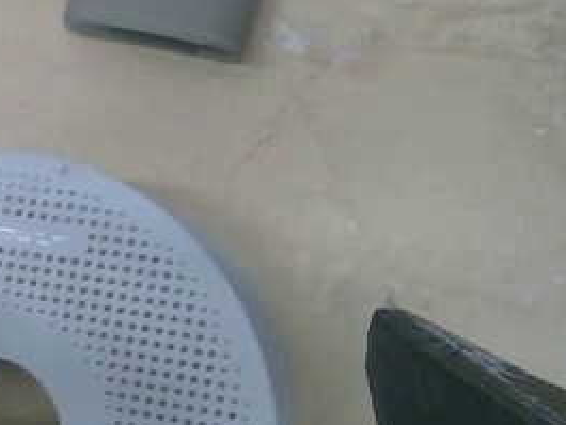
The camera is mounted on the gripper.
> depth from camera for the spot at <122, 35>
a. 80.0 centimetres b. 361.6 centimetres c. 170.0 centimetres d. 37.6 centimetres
d
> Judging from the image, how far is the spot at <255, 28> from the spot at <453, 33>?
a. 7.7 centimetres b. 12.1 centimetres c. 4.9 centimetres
a
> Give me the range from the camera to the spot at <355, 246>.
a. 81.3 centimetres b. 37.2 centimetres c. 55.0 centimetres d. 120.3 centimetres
b
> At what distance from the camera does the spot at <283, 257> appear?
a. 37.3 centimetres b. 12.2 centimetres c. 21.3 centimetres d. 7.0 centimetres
a
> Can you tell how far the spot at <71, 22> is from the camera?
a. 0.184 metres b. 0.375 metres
b
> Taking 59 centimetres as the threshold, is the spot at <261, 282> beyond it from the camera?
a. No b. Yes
a
